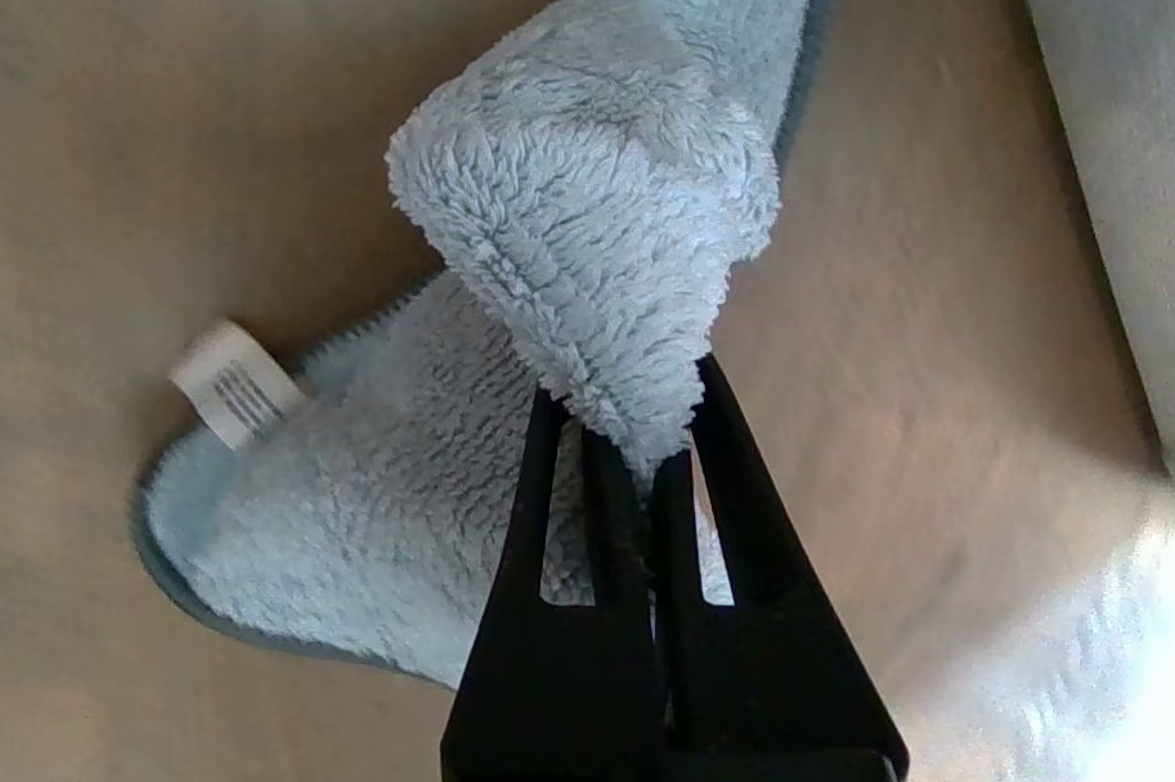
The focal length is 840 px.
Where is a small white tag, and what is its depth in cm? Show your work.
Location: (237, 387)
Opposite edges: (196, 340), (269, 425)
Size in the image = sqrt((269 - 196)^2 + (425 - 340)^2) = 112 px
Physical size: about 2.6 cm
Depth = focal length * physical size / size in the image = 840 * 2.6 / 112 = 19.5 cm
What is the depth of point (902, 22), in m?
0.245
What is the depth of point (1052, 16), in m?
0.249
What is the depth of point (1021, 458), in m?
0.357
